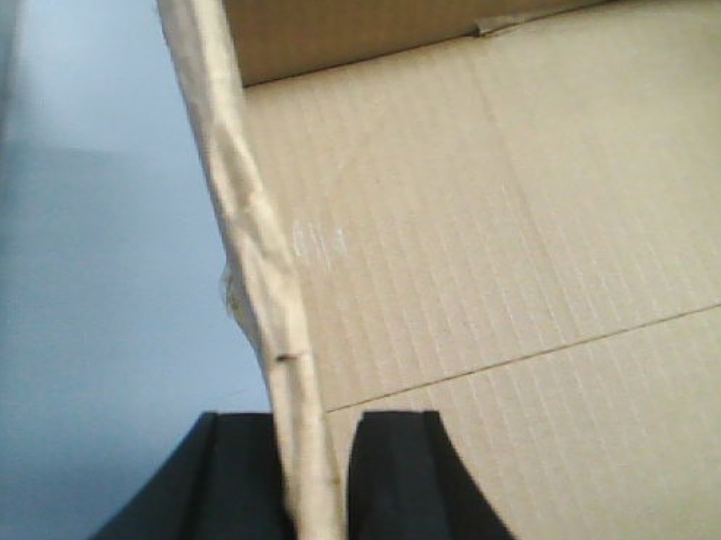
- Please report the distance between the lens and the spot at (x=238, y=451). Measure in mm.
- Depth: 99 mm.
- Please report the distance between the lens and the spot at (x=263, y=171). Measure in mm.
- Depth: 312 mm.
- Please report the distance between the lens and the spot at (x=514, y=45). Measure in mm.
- Depth: 346 mm.
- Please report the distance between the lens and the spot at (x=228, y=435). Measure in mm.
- Depth: 102 mm.
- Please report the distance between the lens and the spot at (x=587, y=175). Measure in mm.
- Depth: 328 mm.
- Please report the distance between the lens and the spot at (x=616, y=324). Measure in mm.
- Depth: 299 mm.
